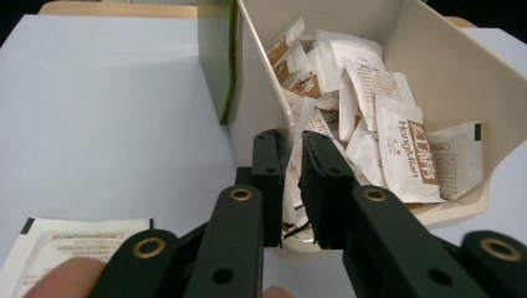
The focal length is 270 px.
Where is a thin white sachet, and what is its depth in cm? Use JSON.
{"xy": [454, 140], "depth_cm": 16.4}
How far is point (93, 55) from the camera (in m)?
0.28
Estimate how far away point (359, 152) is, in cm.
15.2
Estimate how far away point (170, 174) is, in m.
0.20
